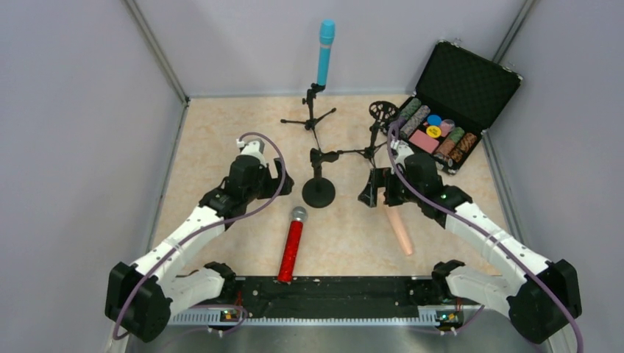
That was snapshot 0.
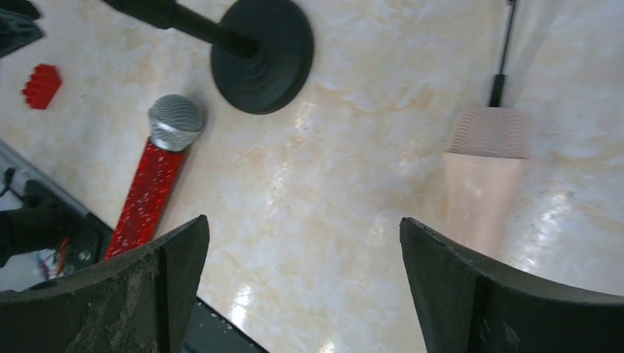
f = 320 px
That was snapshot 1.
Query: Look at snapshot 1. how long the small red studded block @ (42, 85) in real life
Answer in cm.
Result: 7.1
